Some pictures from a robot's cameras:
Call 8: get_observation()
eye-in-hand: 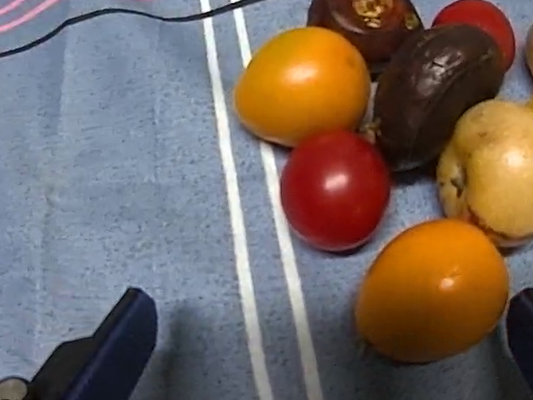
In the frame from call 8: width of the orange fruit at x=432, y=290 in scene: 3.8 centimetres.
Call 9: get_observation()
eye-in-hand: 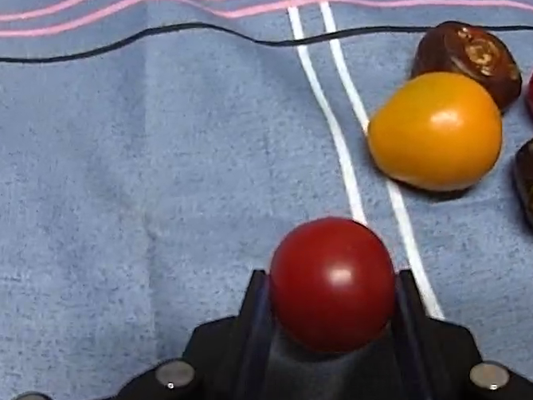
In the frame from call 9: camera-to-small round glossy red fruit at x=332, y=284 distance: 10.5 centimetres.
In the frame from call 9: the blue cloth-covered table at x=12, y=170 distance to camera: 14.4 centimetres.
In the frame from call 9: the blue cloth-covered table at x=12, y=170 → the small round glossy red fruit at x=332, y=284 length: 11.9 centimetres.
